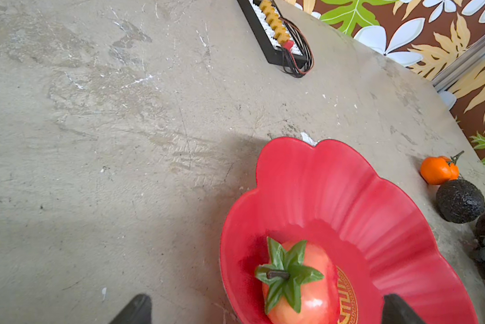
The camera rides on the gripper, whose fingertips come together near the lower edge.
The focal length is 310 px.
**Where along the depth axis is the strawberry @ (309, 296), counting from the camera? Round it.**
Around 20 centimetres

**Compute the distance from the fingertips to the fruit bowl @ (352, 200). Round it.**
Around 25 centimetres

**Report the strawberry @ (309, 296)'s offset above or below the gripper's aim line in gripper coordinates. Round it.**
Down 9 centimetres

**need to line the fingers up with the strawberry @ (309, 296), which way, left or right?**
Right

